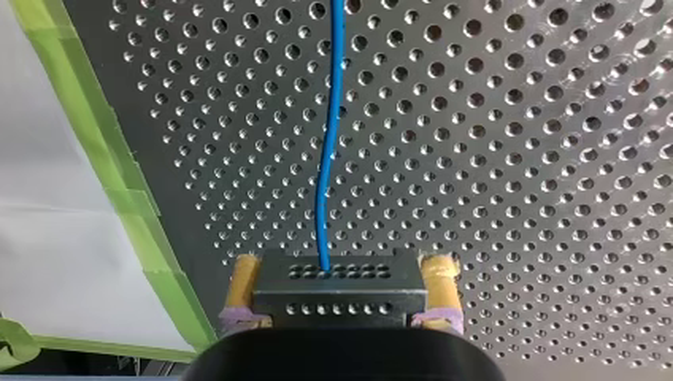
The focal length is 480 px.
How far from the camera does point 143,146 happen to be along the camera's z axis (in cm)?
34.8

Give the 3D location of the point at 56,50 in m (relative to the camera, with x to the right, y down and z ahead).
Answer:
(-0.185, -0.101, 0.314)

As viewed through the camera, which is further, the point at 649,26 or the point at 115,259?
the point at 115,259

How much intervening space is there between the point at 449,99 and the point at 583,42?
0.071 m

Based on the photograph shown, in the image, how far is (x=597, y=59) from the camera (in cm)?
24.3

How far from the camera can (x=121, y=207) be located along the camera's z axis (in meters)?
0.395

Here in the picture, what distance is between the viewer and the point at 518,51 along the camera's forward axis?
0.817 ft

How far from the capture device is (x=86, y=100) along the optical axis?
13.17 inches

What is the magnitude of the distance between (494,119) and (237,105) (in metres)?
0.159

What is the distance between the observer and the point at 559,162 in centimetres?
28.1

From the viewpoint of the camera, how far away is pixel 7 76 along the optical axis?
1.125 feet

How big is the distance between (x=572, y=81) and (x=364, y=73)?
0.112m

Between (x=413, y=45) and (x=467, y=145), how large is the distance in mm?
69

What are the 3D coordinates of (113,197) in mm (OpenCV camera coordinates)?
(-183, -5, 390)

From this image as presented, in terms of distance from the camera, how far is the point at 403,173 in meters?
0.311

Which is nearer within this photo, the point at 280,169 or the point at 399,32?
the point at 399,32

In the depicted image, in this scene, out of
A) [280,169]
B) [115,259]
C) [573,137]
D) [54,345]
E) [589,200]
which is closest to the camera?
[573,137]
